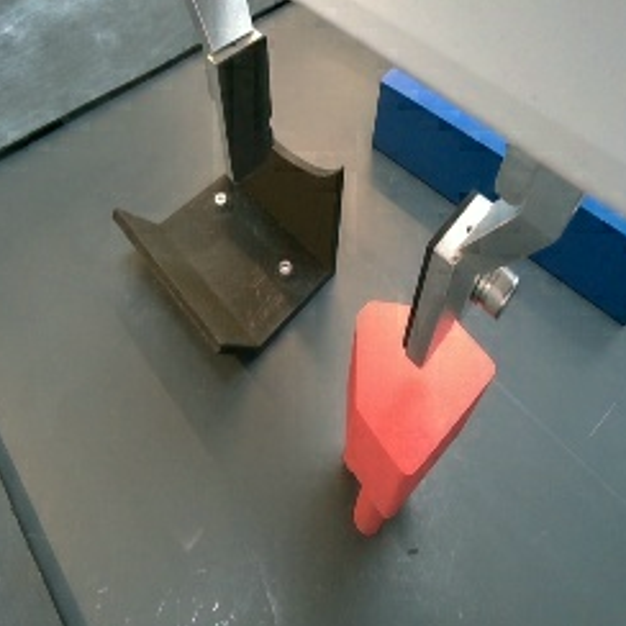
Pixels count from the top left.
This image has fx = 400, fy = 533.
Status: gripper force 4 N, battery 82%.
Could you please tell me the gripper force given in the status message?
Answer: The gripper force is 4 N.
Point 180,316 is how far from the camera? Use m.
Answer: 0.282
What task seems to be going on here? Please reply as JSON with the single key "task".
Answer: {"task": "handling a red angular block with a gripper above a grey surface"}
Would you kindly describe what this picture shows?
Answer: The picture shows a gripper with a dark, scoop-like finger and a metal finger by a red angular block, with a blue block behind them on a grey surface.
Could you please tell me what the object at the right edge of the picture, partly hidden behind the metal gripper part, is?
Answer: It is a long blue block with flat sides, lying on the grey surface.
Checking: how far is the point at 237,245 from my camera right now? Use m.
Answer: 0.304
